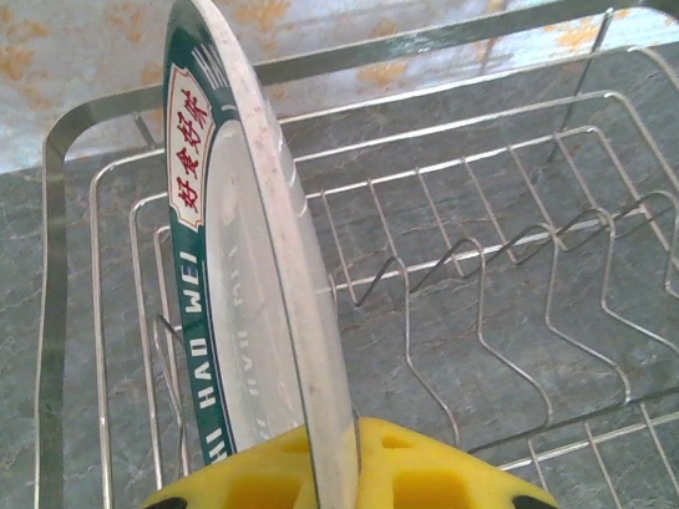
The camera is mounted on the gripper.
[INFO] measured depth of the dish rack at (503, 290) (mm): 287
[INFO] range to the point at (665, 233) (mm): 299
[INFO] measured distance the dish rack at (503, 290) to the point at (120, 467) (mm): 234
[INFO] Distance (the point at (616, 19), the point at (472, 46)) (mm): 104
